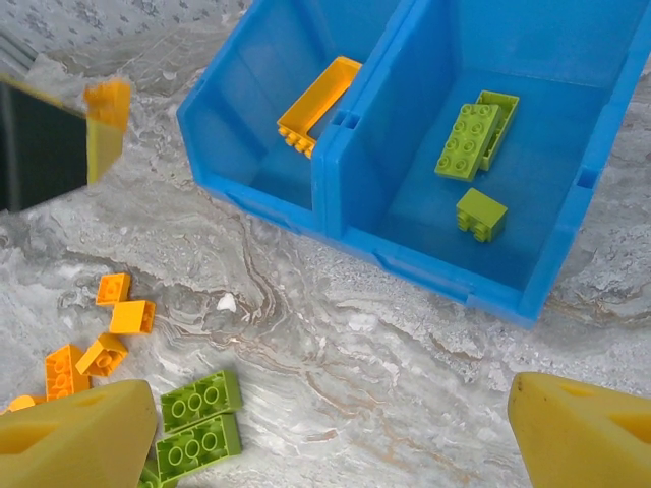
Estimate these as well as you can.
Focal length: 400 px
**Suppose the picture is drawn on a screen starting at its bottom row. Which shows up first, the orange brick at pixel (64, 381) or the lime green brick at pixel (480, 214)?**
the orange brick

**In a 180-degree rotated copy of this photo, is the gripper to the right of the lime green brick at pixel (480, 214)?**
yes

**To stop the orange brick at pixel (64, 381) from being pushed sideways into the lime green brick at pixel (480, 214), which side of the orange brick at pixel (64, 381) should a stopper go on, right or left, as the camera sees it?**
right

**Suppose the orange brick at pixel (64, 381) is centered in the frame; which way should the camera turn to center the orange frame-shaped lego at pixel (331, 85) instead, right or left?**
right

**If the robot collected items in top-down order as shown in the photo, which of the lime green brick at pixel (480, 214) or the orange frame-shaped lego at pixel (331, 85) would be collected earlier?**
the orange frame-shaped lego

